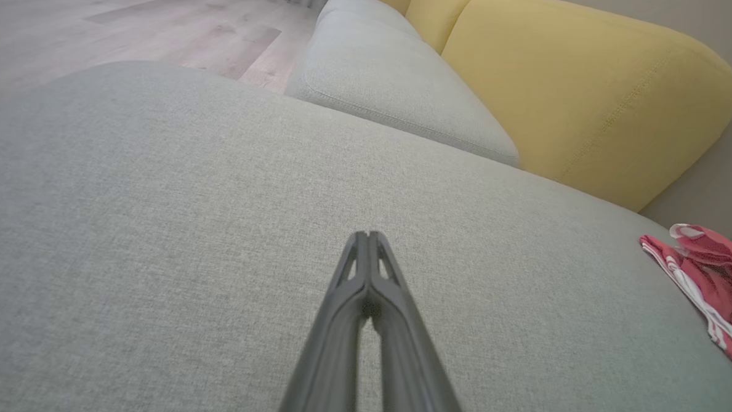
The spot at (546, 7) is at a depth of 87.9 cm.
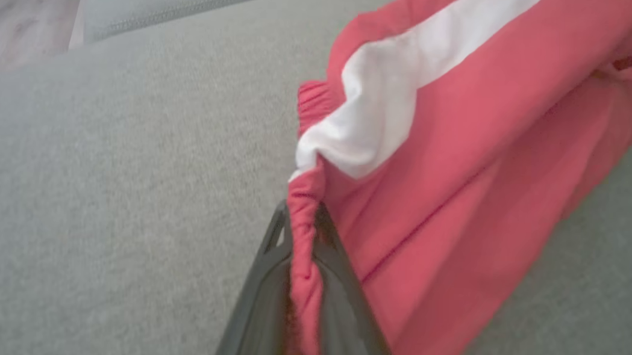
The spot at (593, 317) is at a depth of 11.7 cm.
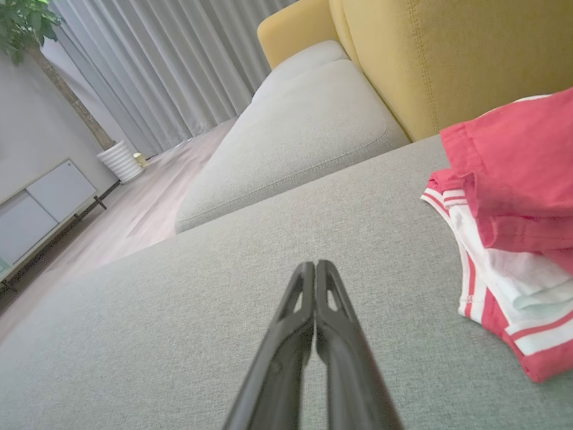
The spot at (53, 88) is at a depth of 332.3 cm.
